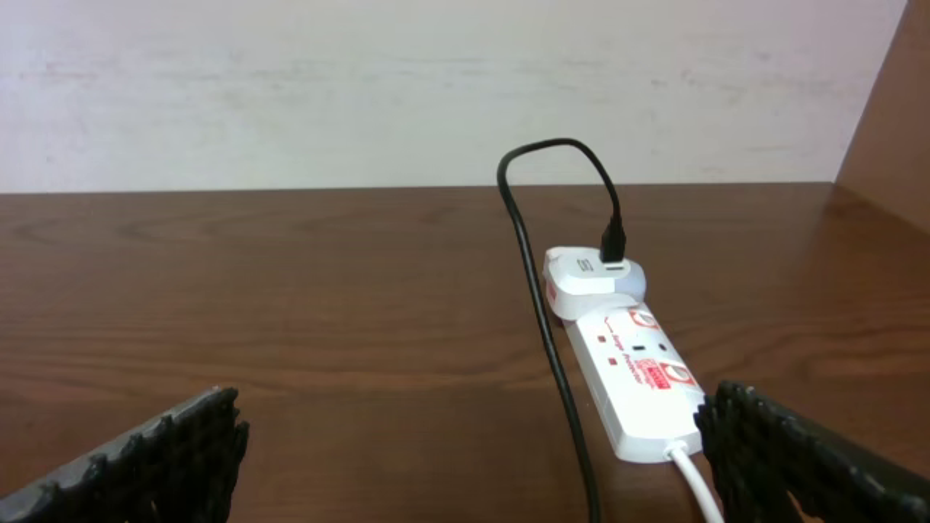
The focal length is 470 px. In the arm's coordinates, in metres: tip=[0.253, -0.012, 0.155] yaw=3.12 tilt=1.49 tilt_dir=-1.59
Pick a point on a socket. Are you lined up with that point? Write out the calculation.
Socket: at (637, 372)
Going straight down, the gripper lands: below the image
Error right in the image ≈ 0.110 m
Error up in the image ≈ 0.159 m
Image right, in the arm's axes = (cos(yaw), sin(yaw)) = (cos(3.12), sin(3.12)) = (-1.000, 0.022)
Image up, in the arm's axes = (-sin(yaw), cos(yaw)) = (-0.022, -1.000)
Move = error right × image right + error up × image up = 0.110 × (-1.000, 0.022) + 0.159 × (-0.022, -1.000) = (-0.113, -0.157) m
Goal = tip + move = (0.253, -0.012) + (-0.113, -0.157) = (0.140, -0.169) m
Distance to move = √((-0.113)² + (-0.157)²) = 0.193 m
Lined up (within 0.02 m)? 0.193 ≥ 0.02, so no
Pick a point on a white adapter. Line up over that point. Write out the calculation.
White adapter: at (595, 273)
Going straight down, the gripper lands: below the image
Error right in the image ≈ 0.102 m
Error up in the image ≈ 0.246 m
Image right, in the arm's axes = (cos(yaw), sin(yaw)) = (cos(3.12), sin(3.12)) = (-1.000, 0.022)
Image up, in the arm's axes = (-sin(yaw), cos(yaw)) = (-0.022, -1.000)
Move = error right × image right + error up × image up = 0.102 × (-1.000, 0.022) + 0.246 × (-0.022, -1.000) = (-0.107, -0.244) m
Goal = tip + move = (0.253, -0.012) + (-0.107, -0.244) = (0.146, -0.256) m
Distance to move = √((-0.107)² + (-0.244)²) = 0.266 m
Already lined up (within 0.02 m)? 0.266 ≥ 0.02, so no
